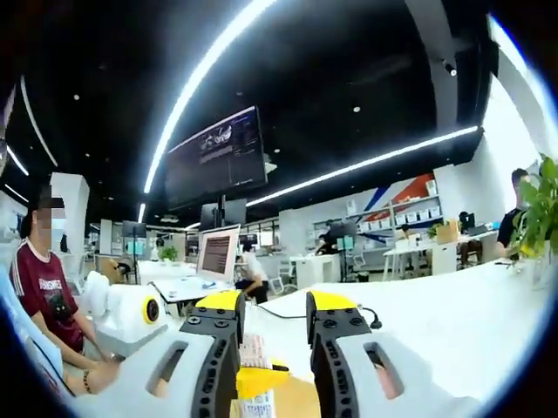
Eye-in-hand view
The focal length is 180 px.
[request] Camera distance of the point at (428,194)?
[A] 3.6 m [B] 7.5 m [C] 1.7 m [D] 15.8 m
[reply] [A] 3.6 m
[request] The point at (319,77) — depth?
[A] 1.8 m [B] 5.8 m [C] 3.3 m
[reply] [A] 1.8 m
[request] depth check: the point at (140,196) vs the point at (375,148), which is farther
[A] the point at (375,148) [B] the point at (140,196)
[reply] [B] the point at (140,196)
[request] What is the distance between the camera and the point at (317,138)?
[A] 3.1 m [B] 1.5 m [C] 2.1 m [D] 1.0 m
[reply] [A] 3.1 m
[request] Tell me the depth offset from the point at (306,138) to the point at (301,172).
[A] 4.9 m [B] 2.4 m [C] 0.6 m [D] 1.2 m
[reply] [D] 1.2 m
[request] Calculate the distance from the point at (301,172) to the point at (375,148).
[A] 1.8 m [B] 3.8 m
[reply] [A] 1.8 m
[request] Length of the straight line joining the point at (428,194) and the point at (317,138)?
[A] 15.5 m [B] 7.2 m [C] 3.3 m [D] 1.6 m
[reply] [C] 3.3 m
